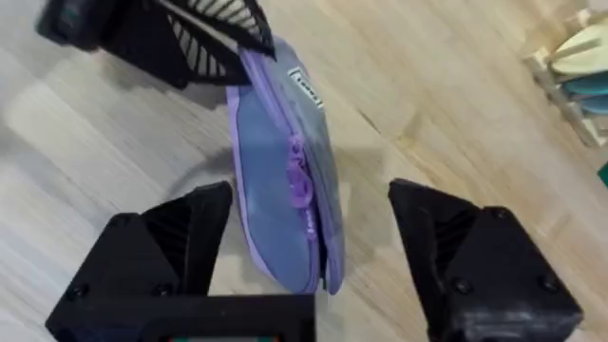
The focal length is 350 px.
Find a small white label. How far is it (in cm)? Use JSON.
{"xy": [296, 75], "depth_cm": 26.4}
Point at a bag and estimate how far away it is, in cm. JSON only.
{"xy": [283, 155], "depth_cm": 24.9}
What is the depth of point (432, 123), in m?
0.361
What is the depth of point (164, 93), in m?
0.317
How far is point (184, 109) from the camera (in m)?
0.321
